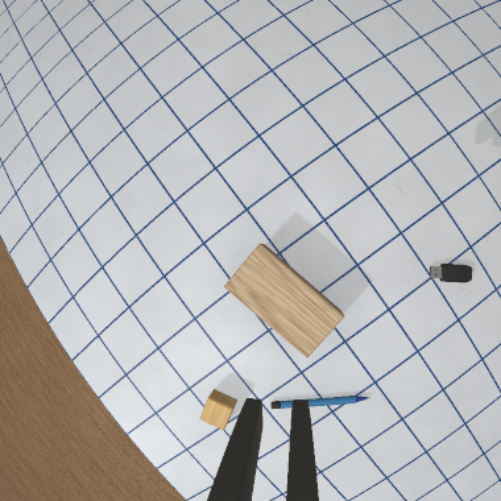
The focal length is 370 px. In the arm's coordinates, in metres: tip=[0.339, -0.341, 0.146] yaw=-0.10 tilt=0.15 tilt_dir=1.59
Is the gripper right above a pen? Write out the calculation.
Pen: at (321, 401)
Going straight down, the gripper lands at: (294, 329)
Error right in the image ~ 0.026 m
Error up in the image ~ -0.083 m
Image right, in the arm's axes = (cos(yaw), sin(yaw)) = (cos(-0.10), sin(-0.10)) = (0.995, -0.100)
Image up, in the arm's axes = (-sin(yaw), cos(yaw)) = (0.100, 0.995)
Move = error right * image right + error up * image up = 0.026 * (0.995, -0.100) + (-0.083) * (0.100, 0.995) = (0.018, -0.085) m
Goal = tip + move = (0.339, -0.341) + (0.018, -0.085) = (0.357, -0.426) m
Length of the move = sqrt(0.018**2 + (-0.085)**2) = 0.087 m
Lined up (within 0.02 m)? 0.087 >= 0.02, so no
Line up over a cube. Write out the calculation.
Cube: at (218, 409)
Going straight down, the gripper lands at: (294, 329)
Error right in the image ~ -0.078 m
Error up in the image ~ -0.087 m
Image right, in the arm's axes = (cos(yaw), sin(yaw)) = (cos(-0.10), sin(-0.10)) = (0.995, -0.100)
Image up, in the arm's axes = (-sin(yaw), cos(yaw)) = (0.100, 0.995)
Move = error right * image right + error up * image up = -0.078 * (0.995, -0.100) + (-0.087) * (0.100, 0.995) = (-0.086, -0.079) m
Goal = tip + move = (0.339, -0.341) + (-0.086, -0.079) = (0.253, -0.420) m
Length of the move = sqrt((-0.086)**2 + (-0.079)**2) = 0.117 m
Lined up before the move (within 0.02 m)? 0.117 >= 0.02, so no
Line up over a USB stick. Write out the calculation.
USB stick: at (451, 273)
Going straight down, the gripper lands at: (294, 329)
Error right in the image ~ 0.156 m
Error up in the image ~ 0.054 m
Image right, in the arm's axes = (cos(yaw), sin(yaw)) = (cos(-0.10), sin(-0.10)) = (0.995, -0.100)
Image up, in the arm's axes = (-sin(yaw), cos(yaw)) = (0.100, 0.995)
Move = error right * image right + error up * image up = 0.156 * (0.995, -0.100) + 0.054 * (0.100, 0.995) = (0.161, 0.038) m
Goal = tip + move = (0.339, -0.341) + (0.161, 0.038) = (0.500, -0.303) m
Length of the move = sqrt(0.161**2 + 0.038**2) = 0.165 m
Lined up before the move (within 0.02 m)? 0.165 >= 0.02, so no
